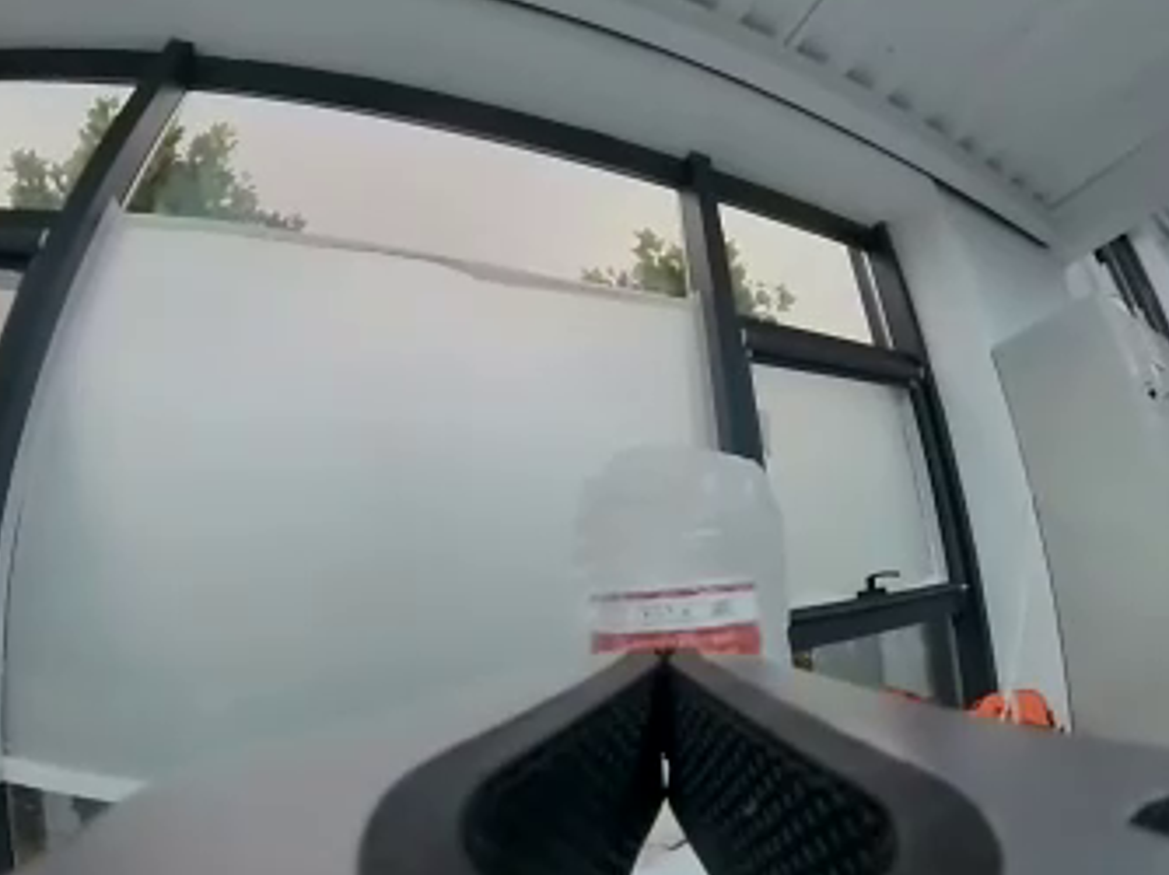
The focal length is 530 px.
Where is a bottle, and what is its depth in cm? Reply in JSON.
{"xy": [684, 558], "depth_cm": 56.0}
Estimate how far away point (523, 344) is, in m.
1.28
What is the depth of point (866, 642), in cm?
150.6
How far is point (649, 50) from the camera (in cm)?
143.7
